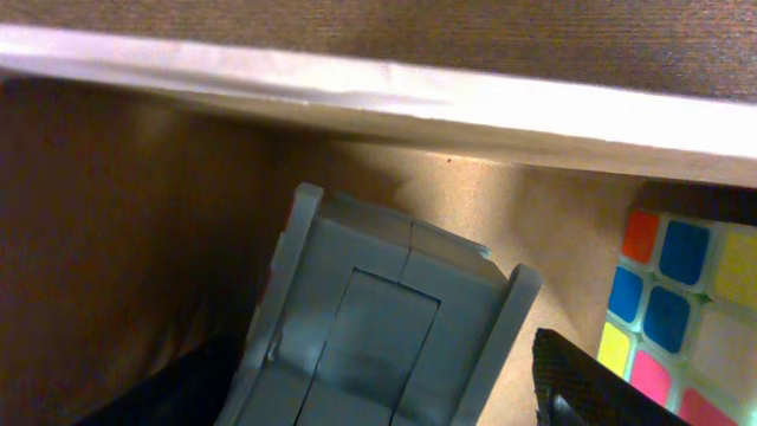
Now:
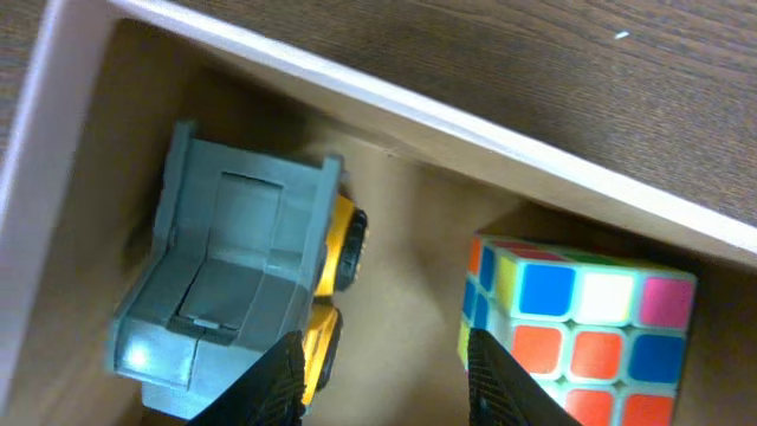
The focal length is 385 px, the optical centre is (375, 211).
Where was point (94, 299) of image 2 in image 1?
out of view
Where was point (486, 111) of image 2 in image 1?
[564, 72]
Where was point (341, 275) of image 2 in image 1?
hidden
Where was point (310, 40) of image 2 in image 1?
[318, 39]
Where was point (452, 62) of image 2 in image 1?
[504, 18]
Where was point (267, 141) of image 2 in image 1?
[294, 176]
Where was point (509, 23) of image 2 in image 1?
out of view
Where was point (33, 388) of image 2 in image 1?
out of view
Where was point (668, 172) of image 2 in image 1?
out of view
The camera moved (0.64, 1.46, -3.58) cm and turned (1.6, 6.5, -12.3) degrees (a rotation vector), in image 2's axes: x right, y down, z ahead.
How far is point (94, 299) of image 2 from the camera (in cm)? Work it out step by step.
Same point in image 1: out of view, so can't triangulate
Depth ≈ 10.4 cm
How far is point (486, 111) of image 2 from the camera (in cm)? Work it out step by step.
Same point in image 1: (564, 72)
Lens distortion: small
Corrected for the turn = (564, 72) rotated by (-1.6, -6.5, 12.3) degrees = (534, 127)
Disparity in x = 534 − 486 = 48 px
Pixels from centre = 534 − 375 = 159 px
Depth = (focal length × move right − pixels from centre × move ahead) / disparity = (385 × 0.64 − 159 × (-3.58)) / 48 = (246.4 − (-569.22)) / 48 = 815.62 / 48 = 17.0 cm
